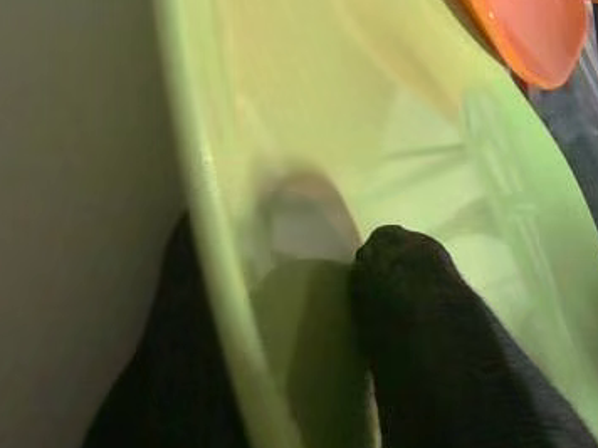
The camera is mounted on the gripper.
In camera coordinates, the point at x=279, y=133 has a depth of 10 cm.
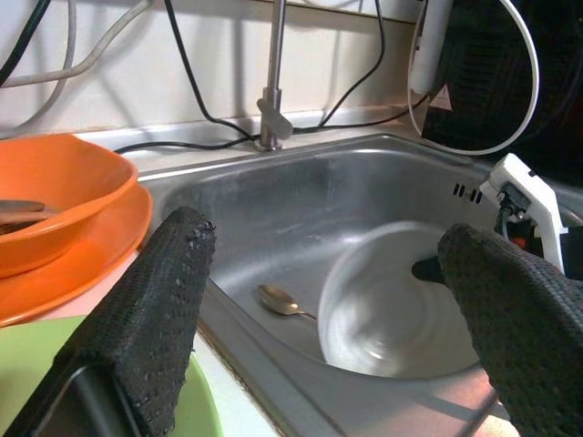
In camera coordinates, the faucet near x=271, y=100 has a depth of 52 cm.
